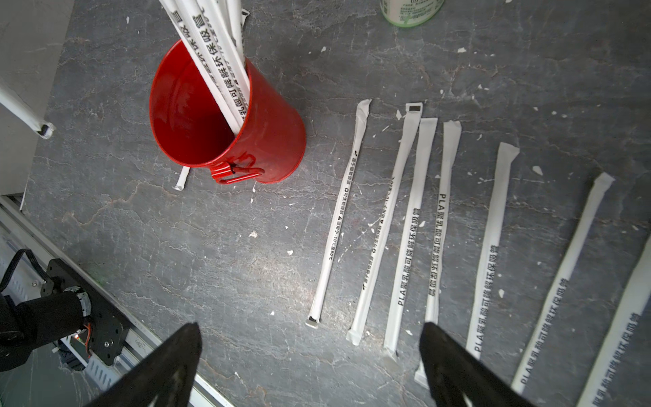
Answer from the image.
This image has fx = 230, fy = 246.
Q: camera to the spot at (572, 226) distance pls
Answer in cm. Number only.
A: 19.0
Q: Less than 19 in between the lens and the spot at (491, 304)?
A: Yes.
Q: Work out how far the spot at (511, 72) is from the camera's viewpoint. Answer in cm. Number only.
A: 20.4
